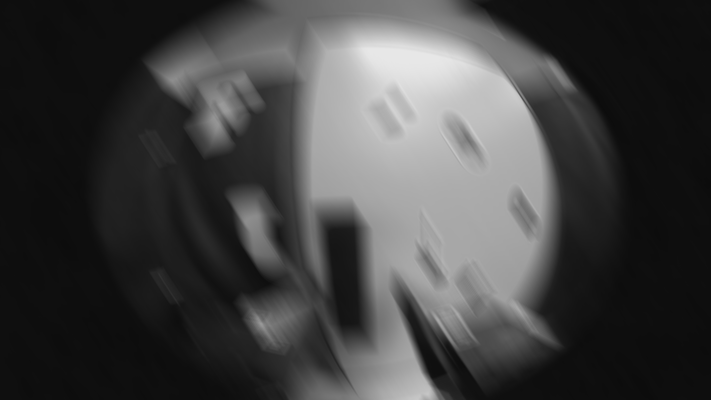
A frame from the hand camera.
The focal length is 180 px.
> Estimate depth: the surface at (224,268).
Its depth is about 574 millimetres.
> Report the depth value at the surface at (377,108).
The surface at (377,108) sits about 152 millimetres away.
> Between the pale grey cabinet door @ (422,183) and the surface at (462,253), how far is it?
About 91 millimetres apart.
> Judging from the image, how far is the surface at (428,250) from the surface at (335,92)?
About 201 millimetres, straight-line.
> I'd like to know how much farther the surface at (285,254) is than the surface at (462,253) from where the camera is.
by 415 millimetres
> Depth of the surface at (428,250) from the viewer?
I'd say 156 millimetres.
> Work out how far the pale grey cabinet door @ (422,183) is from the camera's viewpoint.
154 millimetres from the camera.
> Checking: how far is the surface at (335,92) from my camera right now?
About 151 millimetres.
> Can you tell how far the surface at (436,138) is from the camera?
Depth: 153 millimetres.
